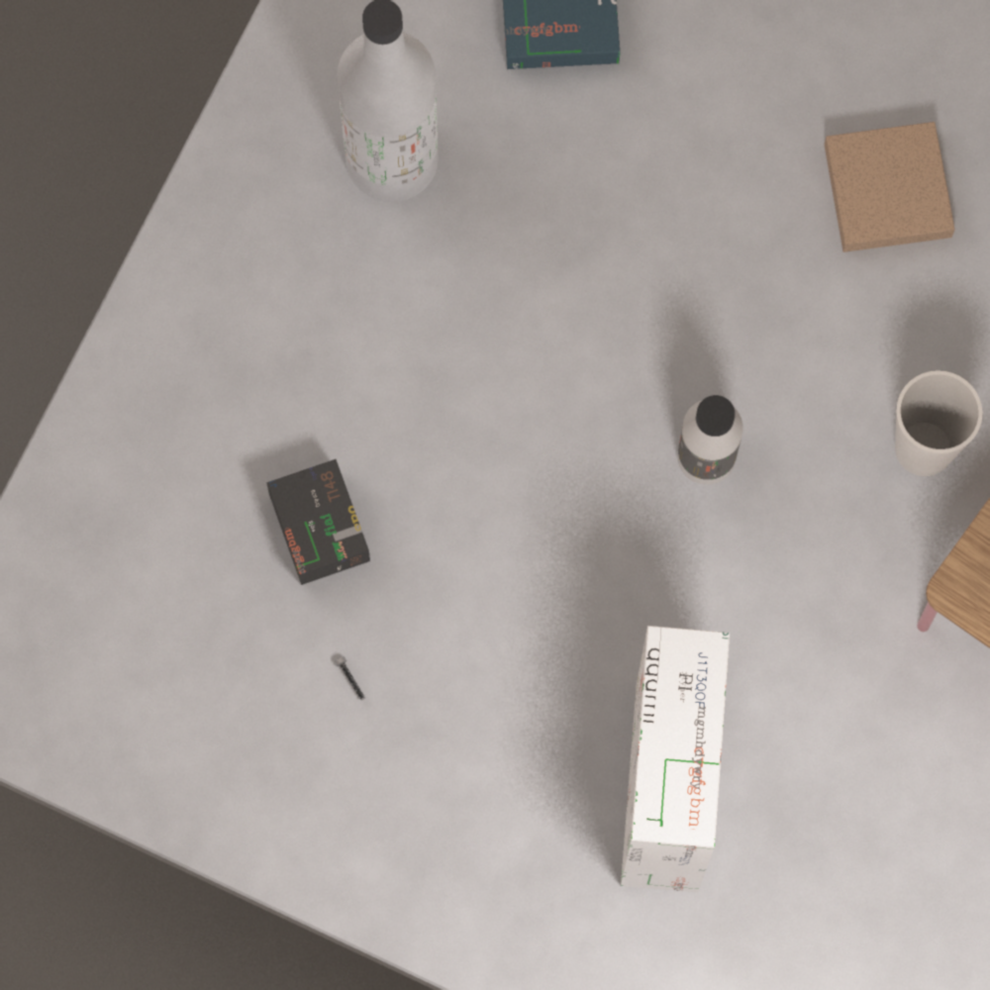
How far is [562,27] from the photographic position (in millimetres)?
3028

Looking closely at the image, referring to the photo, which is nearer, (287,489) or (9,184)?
(287,489)

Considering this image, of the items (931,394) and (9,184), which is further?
(9,184)

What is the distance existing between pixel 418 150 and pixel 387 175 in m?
0.044

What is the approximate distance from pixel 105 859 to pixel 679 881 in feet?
2.882

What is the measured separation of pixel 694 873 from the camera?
9.133 feet

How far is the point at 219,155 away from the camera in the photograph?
3.026 meters

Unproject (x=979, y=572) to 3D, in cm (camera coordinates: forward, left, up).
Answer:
(279.5, -36.8, -5.9)

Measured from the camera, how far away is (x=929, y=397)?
9.561ft

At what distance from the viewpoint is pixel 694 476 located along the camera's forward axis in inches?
115.81

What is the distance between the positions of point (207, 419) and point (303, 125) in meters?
0.263

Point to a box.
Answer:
(675, 758)

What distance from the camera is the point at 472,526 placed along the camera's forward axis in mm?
2945

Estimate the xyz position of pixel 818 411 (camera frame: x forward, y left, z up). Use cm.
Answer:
(297.1, -26.1, 6.8)

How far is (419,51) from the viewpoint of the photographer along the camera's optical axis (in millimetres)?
2825

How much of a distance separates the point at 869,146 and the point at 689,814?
63.9 centimetres

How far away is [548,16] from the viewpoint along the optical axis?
3030mm
